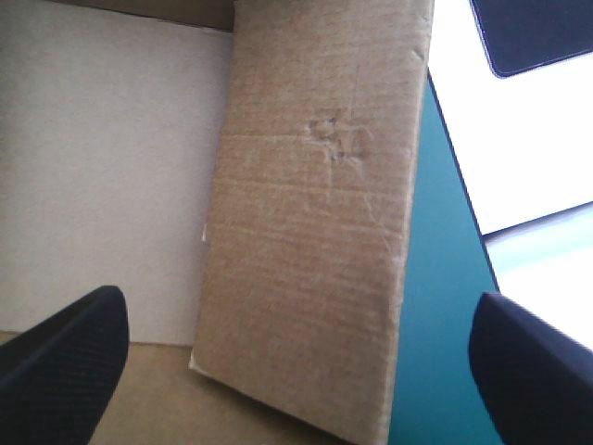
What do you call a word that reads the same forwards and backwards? It is called a palindrome.
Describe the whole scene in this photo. A cardboard box with an open flap fills the left and middle of the view, resting by a teal surface. Part of a white object with a dark rounded panel shows at the upper right. Two dark gripper fingers reach in from the lower corners.
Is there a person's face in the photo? No, there is no face in view.
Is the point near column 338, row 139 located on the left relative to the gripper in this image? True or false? False
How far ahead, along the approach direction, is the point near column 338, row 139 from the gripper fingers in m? 0.08 m
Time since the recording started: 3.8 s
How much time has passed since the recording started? 3.8 seconds have passed since the recording started.
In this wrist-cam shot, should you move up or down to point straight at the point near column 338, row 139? Up
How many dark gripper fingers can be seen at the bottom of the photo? Two fingers
